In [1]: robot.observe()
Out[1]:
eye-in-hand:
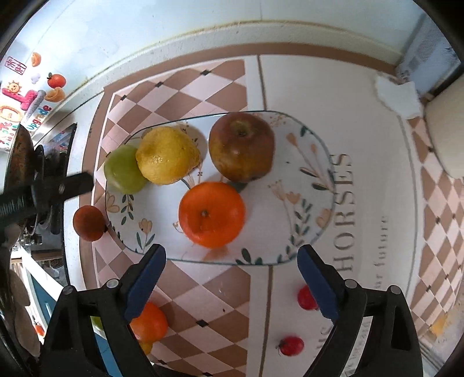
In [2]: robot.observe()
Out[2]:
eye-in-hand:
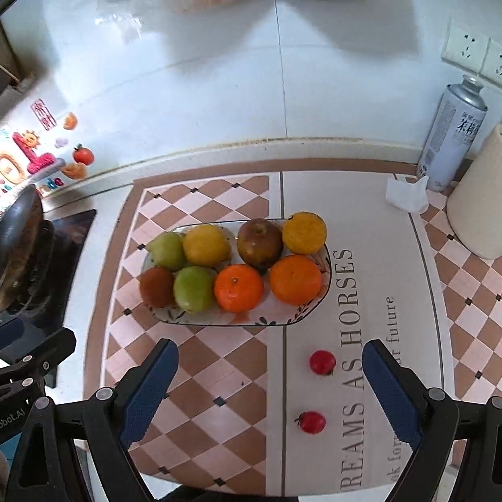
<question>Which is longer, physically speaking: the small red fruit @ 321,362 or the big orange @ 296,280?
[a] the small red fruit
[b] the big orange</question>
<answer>[b]</answer>
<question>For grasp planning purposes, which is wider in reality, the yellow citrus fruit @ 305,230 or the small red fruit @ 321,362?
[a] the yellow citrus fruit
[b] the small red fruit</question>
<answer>[a]</answer>
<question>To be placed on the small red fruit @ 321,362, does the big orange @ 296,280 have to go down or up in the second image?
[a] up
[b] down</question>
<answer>[b]</answer>
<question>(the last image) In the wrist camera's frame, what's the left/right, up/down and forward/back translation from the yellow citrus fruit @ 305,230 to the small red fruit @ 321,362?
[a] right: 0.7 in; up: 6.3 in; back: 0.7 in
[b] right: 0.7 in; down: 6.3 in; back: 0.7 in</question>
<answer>[b]</answer>
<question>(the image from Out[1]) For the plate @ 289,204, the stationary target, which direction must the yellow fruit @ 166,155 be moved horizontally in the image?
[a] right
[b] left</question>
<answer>[a]</answer>
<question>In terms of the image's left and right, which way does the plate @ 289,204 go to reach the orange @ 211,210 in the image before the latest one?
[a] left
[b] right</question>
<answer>[a]</answer>
